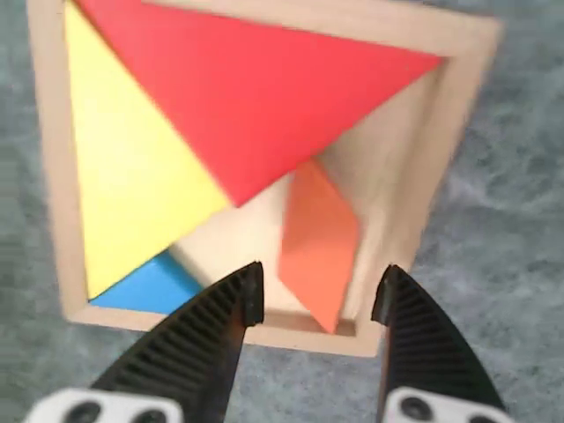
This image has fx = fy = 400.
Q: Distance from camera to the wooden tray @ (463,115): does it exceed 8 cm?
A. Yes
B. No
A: A. Yes
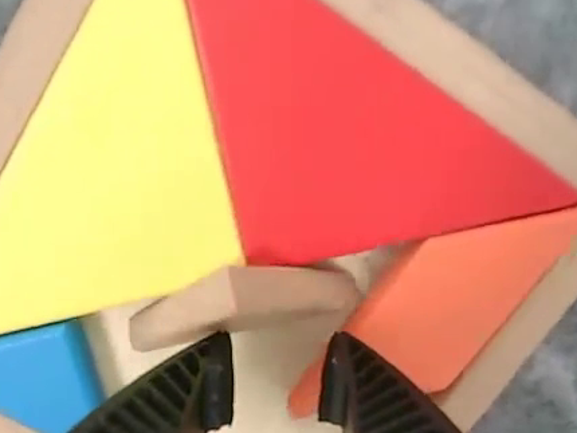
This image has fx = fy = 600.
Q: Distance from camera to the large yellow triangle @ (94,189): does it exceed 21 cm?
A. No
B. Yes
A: A. No
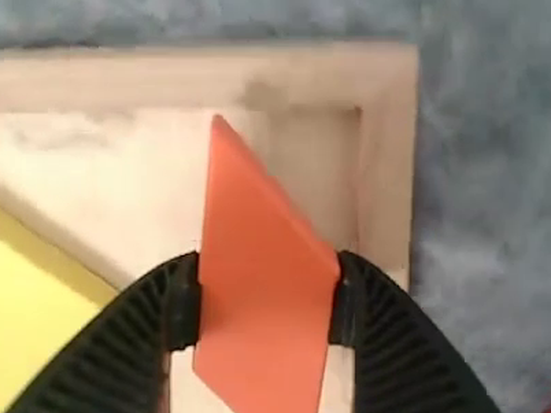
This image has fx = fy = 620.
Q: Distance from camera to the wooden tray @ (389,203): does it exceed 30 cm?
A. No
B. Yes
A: A. No
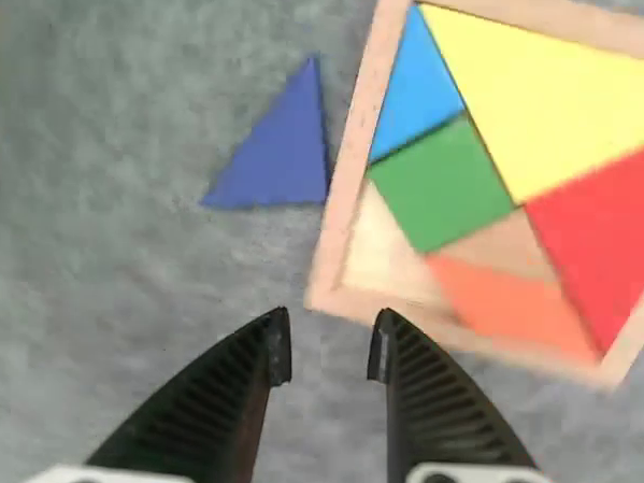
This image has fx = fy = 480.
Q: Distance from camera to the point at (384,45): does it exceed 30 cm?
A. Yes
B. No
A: B. No
